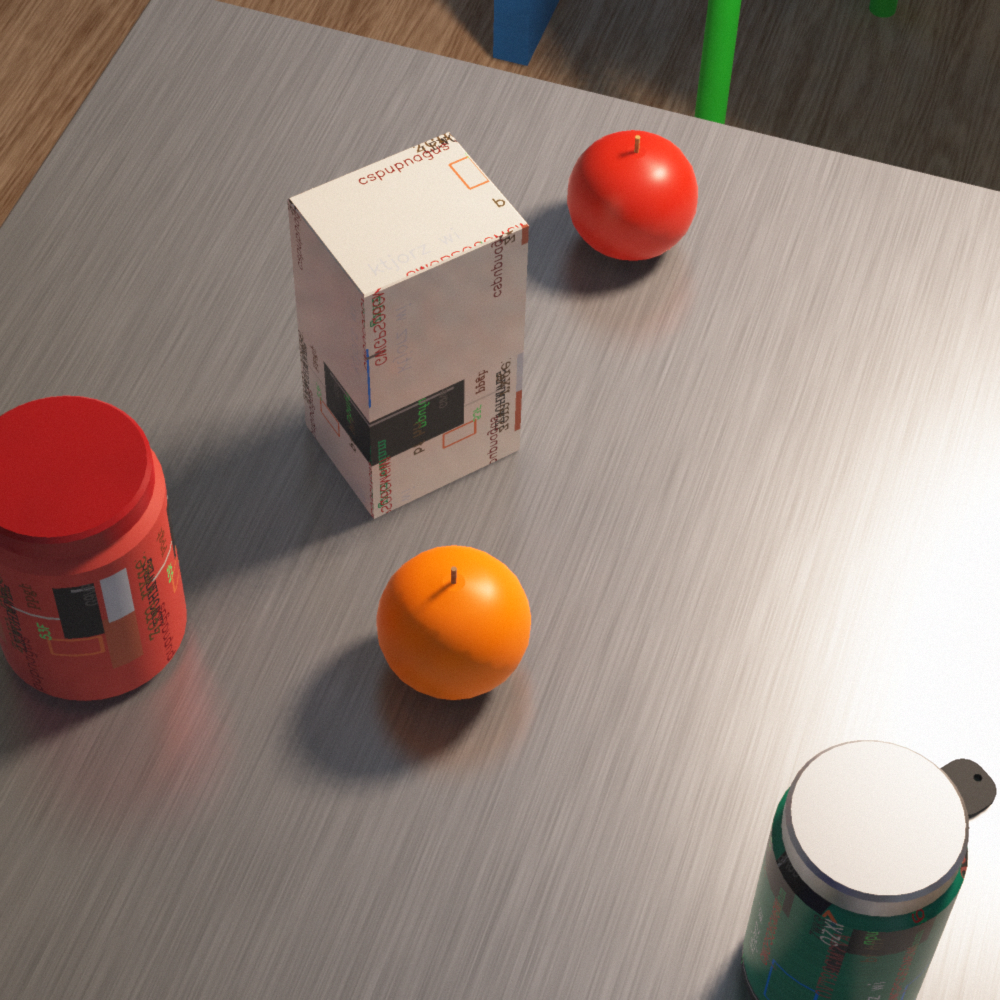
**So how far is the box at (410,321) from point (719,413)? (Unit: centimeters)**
20.9 centimetres

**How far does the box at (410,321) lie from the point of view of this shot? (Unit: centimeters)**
96.5 centimetres

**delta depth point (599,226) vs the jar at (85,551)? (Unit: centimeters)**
22.2 centimetres

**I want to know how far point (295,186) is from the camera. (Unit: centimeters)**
119.7 centimetres

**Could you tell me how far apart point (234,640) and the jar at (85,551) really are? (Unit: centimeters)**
12.8 centimetres

